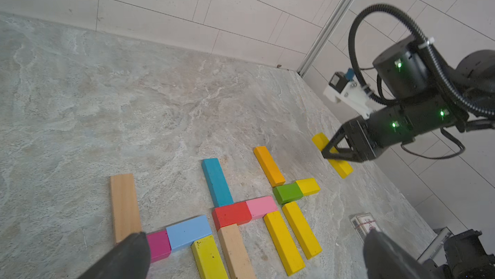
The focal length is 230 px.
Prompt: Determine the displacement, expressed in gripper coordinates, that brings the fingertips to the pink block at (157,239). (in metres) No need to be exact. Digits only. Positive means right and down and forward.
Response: (-0.13, 0.19, 0.13)

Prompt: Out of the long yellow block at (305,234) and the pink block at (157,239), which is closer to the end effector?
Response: pink block

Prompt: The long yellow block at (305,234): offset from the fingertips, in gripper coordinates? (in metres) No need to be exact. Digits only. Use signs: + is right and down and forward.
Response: (0.09, 0.29, 0.21)

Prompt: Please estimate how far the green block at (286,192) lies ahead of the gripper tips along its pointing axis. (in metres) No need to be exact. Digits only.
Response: 0.28

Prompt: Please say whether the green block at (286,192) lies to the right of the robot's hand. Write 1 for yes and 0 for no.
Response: 1

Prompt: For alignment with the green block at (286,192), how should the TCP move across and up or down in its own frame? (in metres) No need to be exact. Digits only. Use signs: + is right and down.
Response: (0.06, 0.26)

